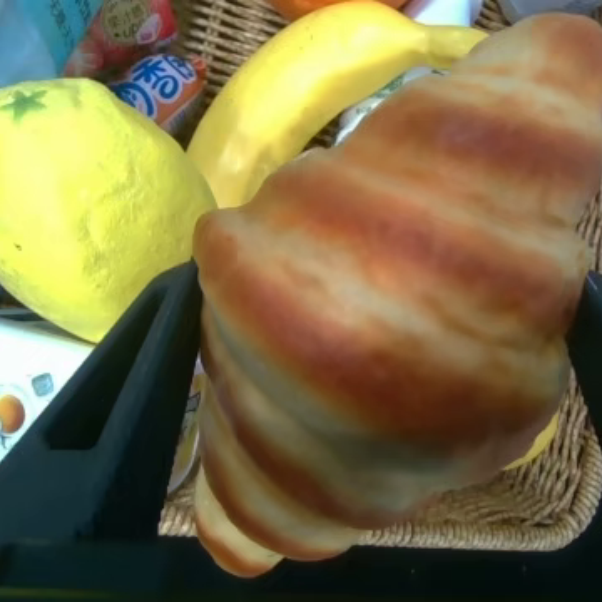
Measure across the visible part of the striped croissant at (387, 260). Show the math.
Physical span ≈ 6.6 cm
Endpoints: (323, 150), (506, 463)
Span in pixels = √((506 - 323)² + (463 - 150)²) = 363 px
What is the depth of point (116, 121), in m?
0.131
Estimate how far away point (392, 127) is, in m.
0.095
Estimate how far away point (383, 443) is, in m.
0.089
